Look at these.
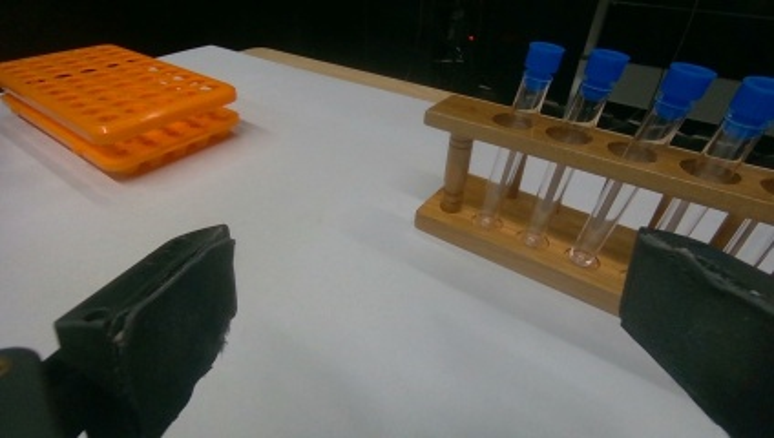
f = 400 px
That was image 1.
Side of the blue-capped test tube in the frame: right.
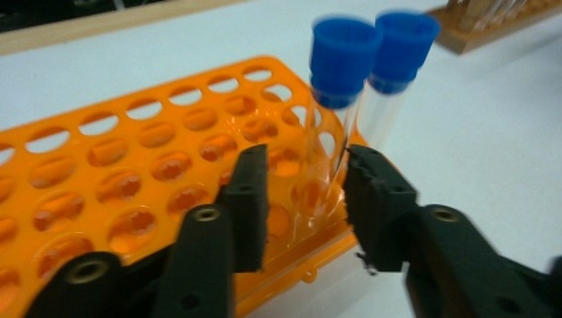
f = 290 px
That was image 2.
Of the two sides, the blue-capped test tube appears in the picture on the right.
